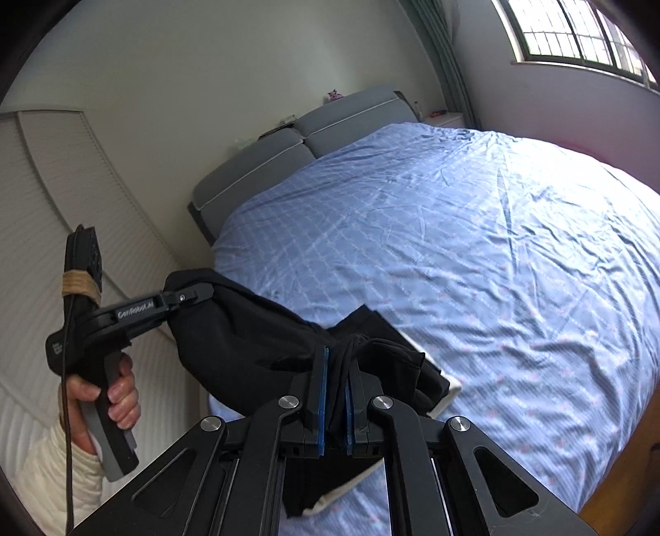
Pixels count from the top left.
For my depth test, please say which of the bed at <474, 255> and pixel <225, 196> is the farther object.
Pixel <225, 196>.
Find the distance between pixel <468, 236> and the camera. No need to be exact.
Approximately 60 centimetres.
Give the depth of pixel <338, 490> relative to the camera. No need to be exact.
Approximately 32 centimetres.
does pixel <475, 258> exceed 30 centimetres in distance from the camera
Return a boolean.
True
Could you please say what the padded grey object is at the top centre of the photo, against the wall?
It is the padded headboard of a bed.
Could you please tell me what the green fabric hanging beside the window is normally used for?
It is a curtain, normally used to cover the window and block light or give privacy.
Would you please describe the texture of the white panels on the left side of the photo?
The white panels have a ribbed texture made of many fine parallel lines.
